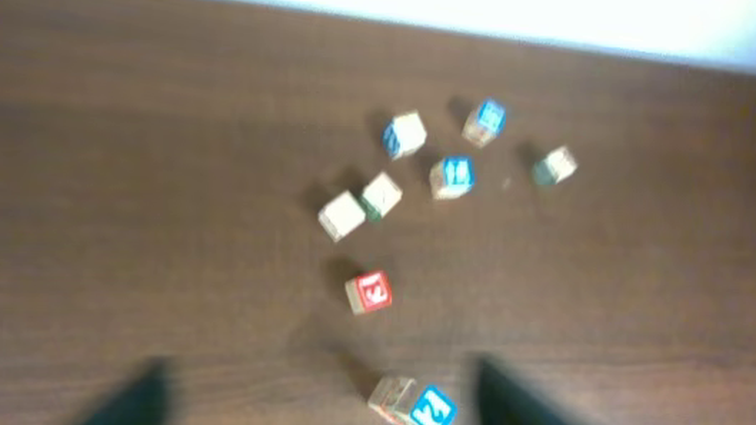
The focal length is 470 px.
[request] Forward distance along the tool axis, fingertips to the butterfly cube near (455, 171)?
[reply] Still 38cm.
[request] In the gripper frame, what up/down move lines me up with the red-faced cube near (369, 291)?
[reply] It's 18cm down.
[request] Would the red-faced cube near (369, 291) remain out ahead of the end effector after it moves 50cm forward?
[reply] No.
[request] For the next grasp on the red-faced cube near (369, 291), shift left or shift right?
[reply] Right!
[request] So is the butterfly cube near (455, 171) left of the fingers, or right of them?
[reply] Should be right.
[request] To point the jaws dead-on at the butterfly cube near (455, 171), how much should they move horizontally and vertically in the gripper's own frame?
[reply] Move 14cm right and 10cm down.
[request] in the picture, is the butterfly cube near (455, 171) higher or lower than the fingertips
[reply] The butterfly cube near (455, 171) is higher in the picture.
